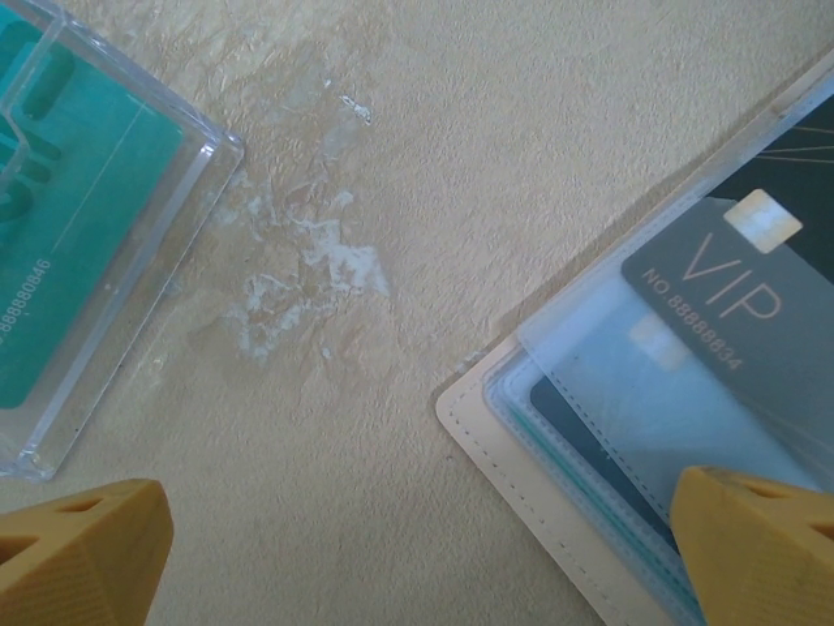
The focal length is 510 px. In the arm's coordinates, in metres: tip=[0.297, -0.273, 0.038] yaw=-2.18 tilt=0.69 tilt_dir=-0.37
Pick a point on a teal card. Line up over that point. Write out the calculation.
Teal card: at (102, 149)
Where the gripper would land: (434, 482)
Offset right in the image ≈ -0.079 m
Offset up in the image ≈ 0.078 m
Image right, in the arm's axes = (cos(yaw), sin(yaw)) = (cos(-2.18), sin(-2.18)) = (-0.572, -0.820)
Image up, in the arm's axes = (-sin(yaw), cos(yaw)) = (0.820, -0.572)
Move = offset right × image right + offset up × image up = -0.079 × (-0.572, -0.820) + 0.078 × (0.820, -0.572) = (0.109, 0.020) m
New position = tip + move = (0.297, -0.273) + (0.109, 0.020) = (0.406, -0.253) m
Distance to move = √(0.109² + 0.020²) = 0.111 m
Already lined up (within 0.02 m)? 0.111 ≥ 0.02, so no
